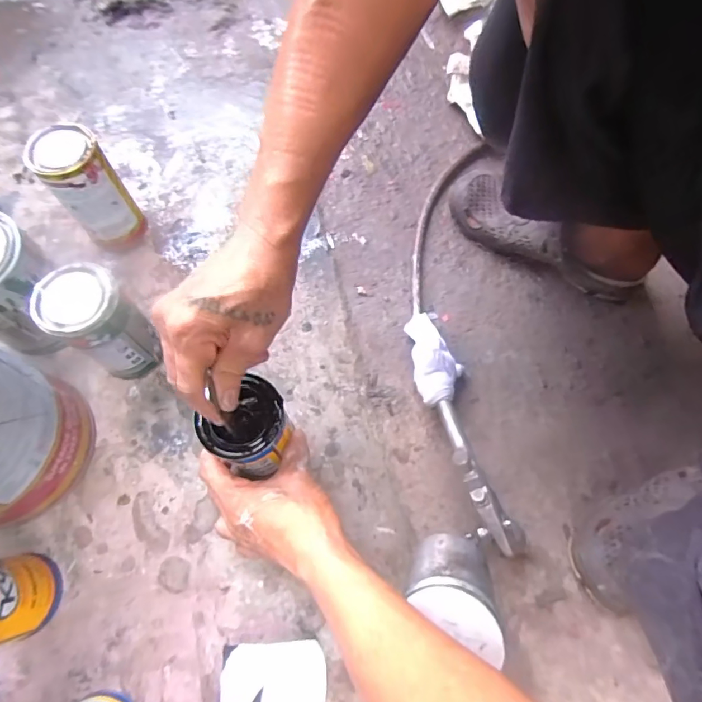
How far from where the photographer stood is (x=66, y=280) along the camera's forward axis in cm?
40.8

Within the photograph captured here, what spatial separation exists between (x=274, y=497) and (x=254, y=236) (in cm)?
20.5

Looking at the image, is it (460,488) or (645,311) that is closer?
(460,488)

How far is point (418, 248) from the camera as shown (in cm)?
58.2

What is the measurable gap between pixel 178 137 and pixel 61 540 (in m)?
0.532

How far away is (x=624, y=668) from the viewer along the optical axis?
444 millimetres

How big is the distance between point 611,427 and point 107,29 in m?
0.940

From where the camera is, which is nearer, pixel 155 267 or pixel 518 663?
pixel 518 663

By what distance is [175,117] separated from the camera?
0.651 m

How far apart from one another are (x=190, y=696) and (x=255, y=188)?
458 mm

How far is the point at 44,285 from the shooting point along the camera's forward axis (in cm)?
40.5

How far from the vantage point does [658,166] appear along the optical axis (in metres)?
0.354

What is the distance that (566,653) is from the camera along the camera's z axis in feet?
1.451

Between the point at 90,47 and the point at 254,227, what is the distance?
663 mm

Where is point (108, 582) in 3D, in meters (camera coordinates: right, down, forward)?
(-0.240, 0.229, 0.441)

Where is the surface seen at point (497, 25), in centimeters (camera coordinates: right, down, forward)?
(13.5, -30.0, 41.4)

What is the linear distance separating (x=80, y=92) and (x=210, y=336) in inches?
24.57

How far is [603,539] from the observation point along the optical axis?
45.0 cm

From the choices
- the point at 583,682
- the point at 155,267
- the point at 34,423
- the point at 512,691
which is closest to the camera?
the point at 512,691

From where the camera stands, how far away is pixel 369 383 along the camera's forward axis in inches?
20.61

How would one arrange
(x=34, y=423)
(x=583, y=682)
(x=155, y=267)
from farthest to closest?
(x=155, y=267)
(x=583, y=682)
(x=34, y=423)

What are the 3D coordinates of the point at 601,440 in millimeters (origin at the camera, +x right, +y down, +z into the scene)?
(292, 104, 520)
